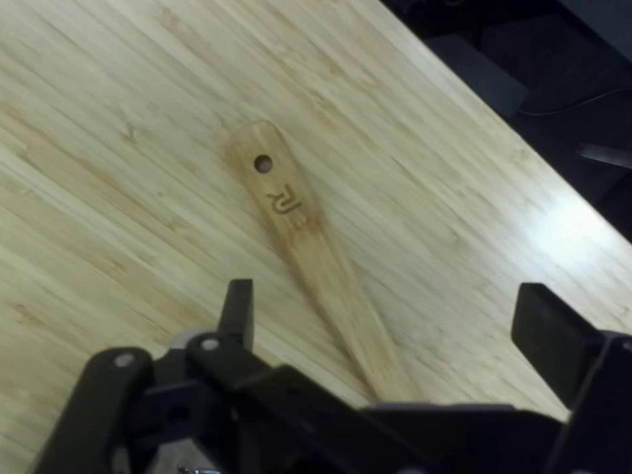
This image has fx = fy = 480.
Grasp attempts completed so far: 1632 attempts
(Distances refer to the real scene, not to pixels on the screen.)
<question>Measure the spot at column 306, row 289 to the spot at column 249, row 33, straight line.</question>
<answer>The spot at column 306, row 289 and the spot at column 249, row 33 are 11.4 cm apart.</answer>
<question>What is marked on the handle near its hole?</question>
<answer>An engraved, letter-like logo</answer>
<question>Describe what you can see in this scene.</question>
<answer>A wooden utensil handle with a hole near its end lies on a light wood-grain table. Black gripper fingers reach in from the bottom of the view, partly covering the utensil. Beyond the table edge at the upper right is a dark area with a thin cable.</answer>
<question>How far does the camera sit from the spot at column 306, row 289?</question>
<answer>The estimated depth of the spot at column 306, row 289 from the camera is 22.9 cm.</answer>
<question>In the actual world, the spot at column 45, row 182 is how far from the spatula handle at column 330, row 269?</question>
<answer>The real-world distance between the spot at column 45, row 182 and the spatula handle at column 330, row 269 is approximately 12.8 cm.</answer>
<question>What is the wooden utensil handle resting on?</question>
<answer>The wooden handle is resting on a light wood-grain tabletop.</answer>
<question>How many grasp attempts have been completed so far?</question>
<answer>1632 attempts</answer>
